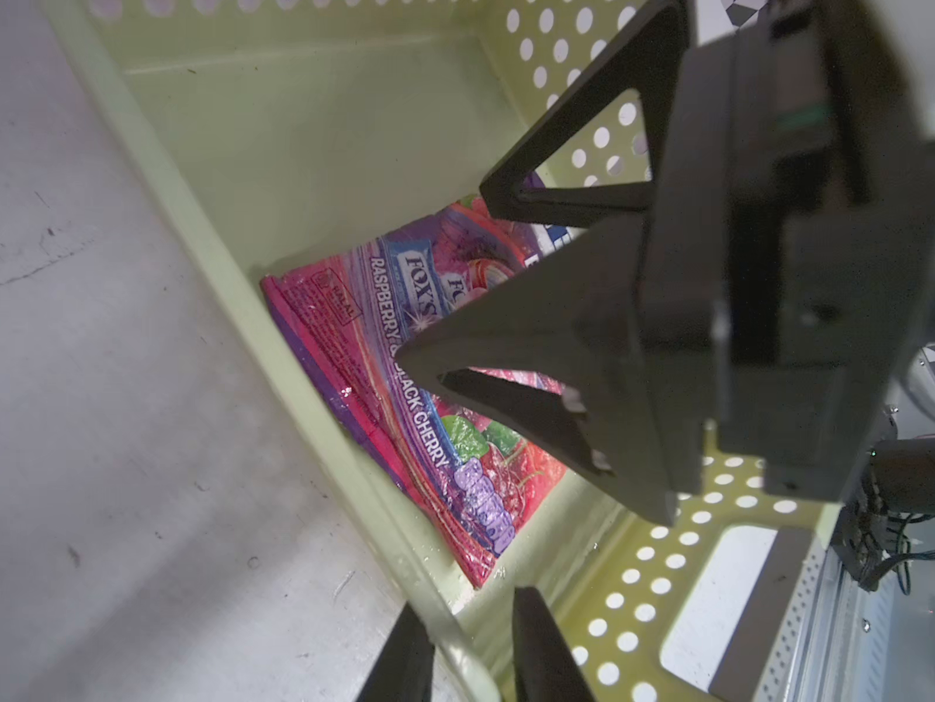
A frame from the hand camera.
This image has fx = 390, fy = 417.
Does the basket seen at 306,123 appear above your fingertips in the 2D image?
yes
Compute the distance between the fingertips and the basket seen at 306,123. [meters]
0.178
